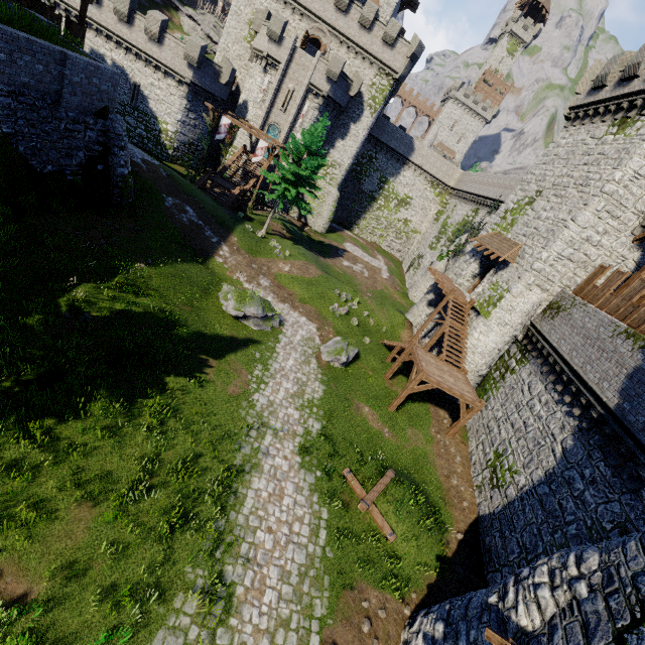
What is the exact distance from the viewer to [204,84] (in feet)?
109

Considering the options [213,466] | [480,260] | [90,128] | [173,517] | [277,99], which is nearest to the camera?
[173,517]

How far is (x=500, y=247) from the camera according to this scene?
22.7 m

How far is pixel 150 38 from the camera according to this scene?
3095cm

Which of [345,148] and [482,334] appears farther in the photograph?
[345,148]

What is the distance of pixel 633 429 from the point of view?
1027 cm

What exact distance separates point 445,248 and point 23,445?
41.6 metres

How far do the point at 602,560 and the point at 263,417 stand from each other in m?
11.0

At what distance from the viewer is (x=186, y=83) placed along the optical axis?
32.2 meters

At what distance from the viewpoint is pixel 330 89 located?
1382 inches

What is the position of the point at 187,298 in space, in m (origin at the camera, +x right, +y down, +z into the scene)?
(-7.13, -1.26, 17.09)

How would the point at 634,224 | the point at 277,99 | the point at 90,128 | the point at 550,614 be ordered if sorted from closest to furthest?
the point at 550,614 < the point at 90,128 < the point at 634,224 < the point at 277,99

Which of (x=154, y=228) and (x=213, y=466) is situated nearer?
(x=213, y=466)

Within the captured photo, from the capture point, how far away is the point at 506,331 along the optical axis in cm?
2044

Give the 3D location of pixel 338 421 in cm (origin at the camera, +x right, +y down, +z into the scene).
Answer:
(77, 489, 1589)

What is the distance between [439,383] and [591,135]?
18914 millimetres

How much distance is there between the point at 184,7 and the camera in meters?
59.3

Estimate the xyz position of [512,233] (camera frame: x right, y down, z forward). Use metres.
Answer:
(13.66, -6.41, 23.19)

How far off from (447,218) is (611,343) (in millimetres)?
35652

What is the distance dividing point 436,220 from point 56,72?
45938 mm

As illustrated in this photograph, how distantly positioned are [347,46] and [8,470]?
1802 inches

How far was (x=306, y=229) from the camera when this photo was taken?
4034 cm

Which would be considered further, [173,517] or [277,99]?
[277,99]
